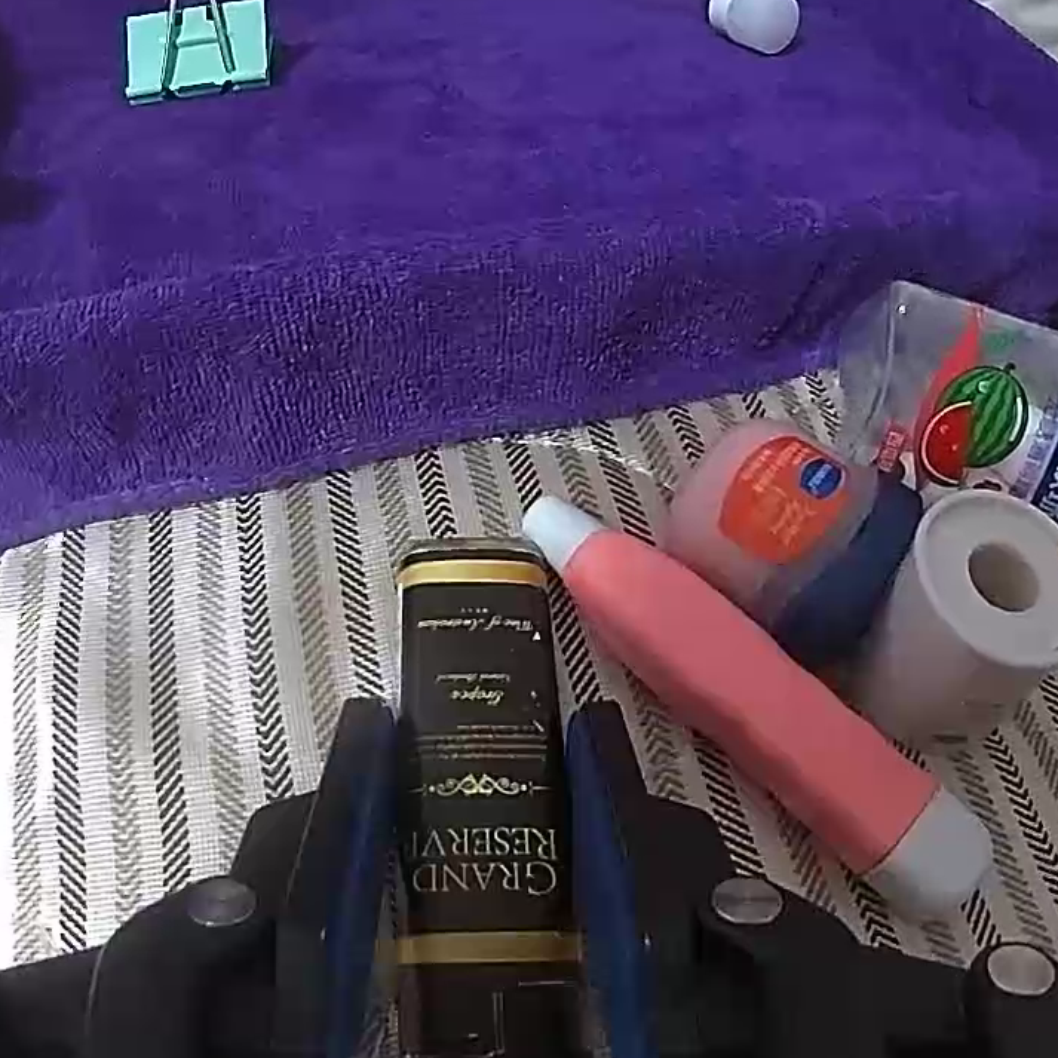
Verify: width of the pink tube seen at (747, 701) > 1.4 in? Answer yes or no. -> no
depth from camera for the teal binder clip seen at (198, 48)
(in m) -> 0.227 m
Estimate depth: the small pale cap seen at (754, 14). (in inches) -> 9.9 in
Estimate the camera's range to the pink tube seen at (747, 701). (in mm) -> 121 mm
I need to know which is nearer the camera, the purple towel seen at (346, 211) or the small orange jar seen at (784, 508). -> the small orange jar
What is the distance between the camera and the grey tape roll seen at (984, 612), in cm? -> 10.9 cm
